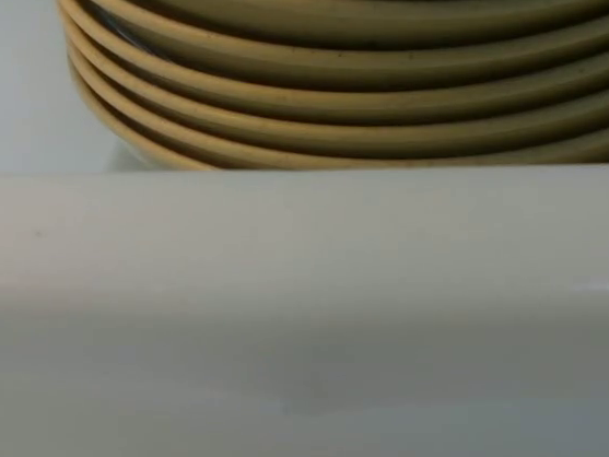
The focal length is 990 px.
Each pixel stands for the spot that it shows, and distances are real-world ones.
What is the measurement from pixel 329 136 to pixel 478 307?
104 mm

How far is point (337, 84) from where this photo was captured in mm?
214

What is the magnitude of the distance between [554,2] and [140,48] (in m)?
0.090

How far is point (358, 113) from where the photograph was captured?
0.213m

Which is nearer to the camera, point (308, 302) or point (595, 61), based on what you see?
point (308, 302)

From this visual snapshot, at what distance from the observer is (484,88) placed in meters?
0.209

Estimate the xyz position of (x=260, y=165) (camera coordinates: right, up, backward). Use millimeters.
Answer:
(-10, 14, -223)

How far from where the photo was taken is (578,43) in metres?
0.206

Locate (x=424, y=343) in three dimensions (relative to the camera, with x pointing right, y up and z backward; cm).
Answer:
(1.4, -1.4, -11.6)

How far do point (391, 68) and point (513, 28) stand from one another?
26mm

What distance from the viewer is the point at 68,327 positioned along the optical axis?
0.121 meters

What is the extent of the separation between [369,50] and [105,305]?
10.7 cm

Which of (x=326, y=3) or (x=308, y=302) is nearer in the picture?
(x=308, y=302)

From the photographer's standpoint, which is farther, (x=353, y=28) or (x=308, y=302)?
(x=353, y=28)

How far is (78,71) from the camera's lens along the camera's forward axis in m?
0.251

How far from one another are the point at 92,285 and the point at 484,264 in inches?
1.83

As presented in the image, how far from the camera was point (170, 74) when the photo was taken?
0.220m

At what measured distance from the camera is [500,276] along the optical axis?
11.4 cm

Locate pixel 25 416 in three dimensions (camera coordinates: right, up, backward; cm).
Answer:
(-4.5, -3.0, -16.2)

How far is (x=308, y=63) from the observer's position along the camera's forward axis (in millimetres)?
210
